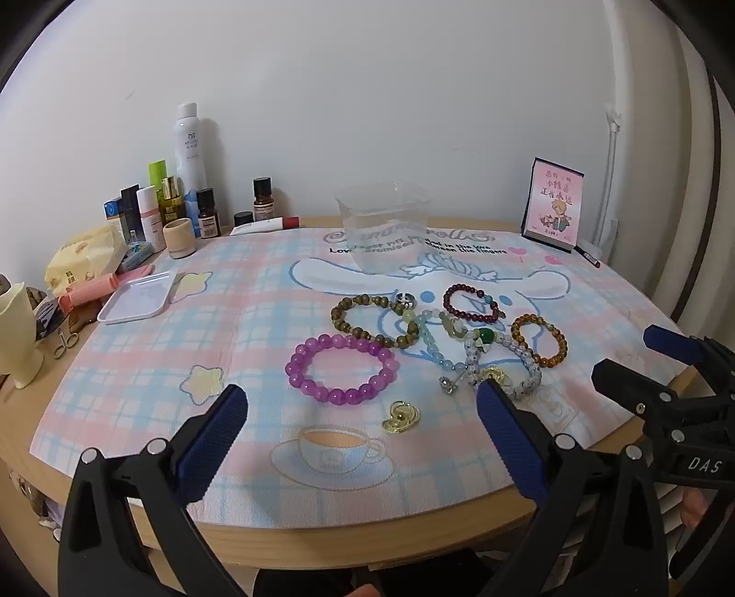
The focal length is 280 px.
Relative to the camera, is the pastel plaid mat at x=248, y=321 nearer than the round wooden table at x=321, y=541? No.
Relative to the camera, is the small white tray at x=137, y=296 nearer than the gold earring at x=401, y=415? No.
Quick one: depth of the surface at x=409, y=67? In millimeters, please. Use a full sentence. The surface at x=409, y=67 has a depth from the camera of 368 millimeters.
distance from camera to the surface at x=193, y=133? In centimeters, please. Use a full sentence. Along the camera's viewing axis, the surface at x=193, y=133 is 33 centimeters out.
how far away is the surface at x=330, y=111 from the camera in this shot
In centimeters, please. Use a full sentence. Measured from the camera, the surface at x=330, y=111 is 40 centimeters away.
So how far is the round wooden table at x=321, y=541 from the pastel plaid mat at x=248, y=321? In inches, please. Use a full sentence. Taking depth into account, the round wooden table at x=321, y=541 and the pastel plaid mat at x=248, y=321 are 7 inches apart.
